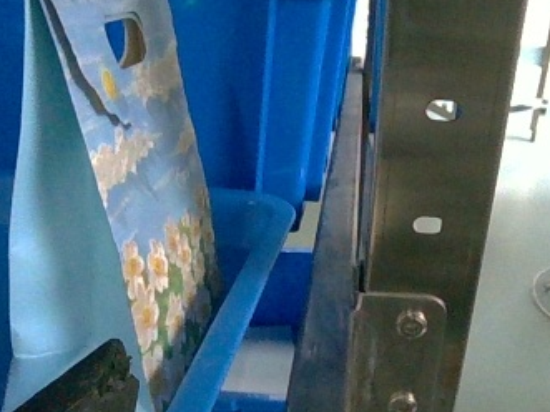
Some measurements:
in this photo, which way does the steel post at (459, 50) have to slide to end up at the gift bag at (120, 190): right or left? left
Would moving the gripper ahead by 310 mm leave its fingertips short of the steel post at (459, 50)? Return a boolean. false
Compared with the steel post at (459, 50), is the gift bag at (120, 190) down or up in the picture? down
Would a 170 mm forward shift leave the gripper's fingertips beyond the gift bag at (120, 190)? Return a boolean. true
